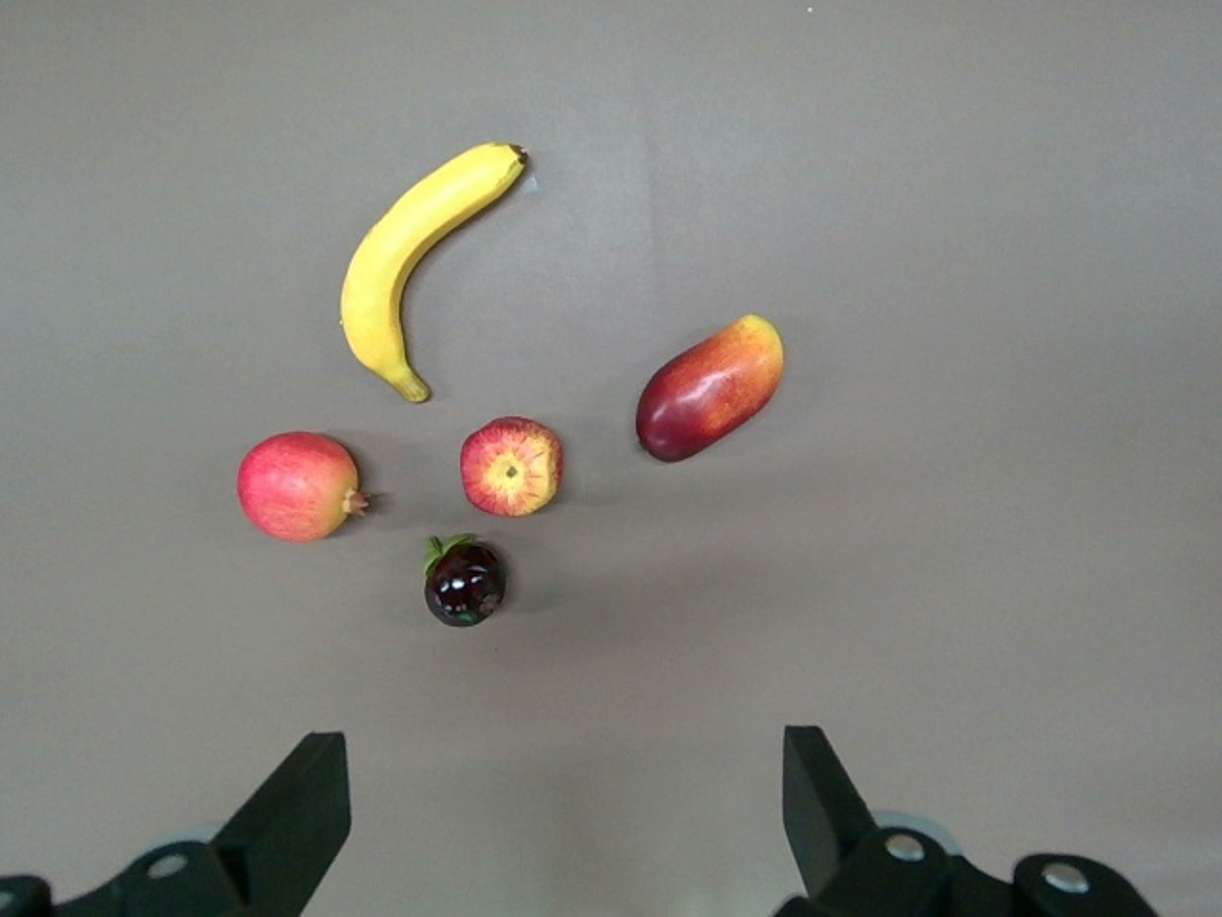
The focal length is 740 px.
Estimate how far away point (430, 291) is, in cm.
53.1
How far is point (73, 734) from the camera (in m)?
0.594
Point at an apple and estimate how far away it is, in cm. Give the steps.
Position in the image: (510, 463)
Edges: (461, 466), (562, 466)
Apparent size = 562 - 461 = 101 px
Actual size ≈ 6.8 cm
Depth = focal length * actual size / apparent size = 740 * 6.8 / 101 = 49.8 cm
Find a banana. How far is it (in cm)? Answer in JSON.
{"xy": [482, 172], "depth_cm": 48.3}
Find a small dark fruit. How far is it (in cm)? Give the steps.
Position in the image: (464, 572)
Edges: (464, 535), (464, 625)
Apparent size = 625 - 535 = 90 px
Actual size ≈ 6.5 cm
Depth = focal length * actual size / apparent size = 740 * 6.5 / 90 = 53.4 cm
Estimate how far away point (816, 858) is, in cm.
12.7
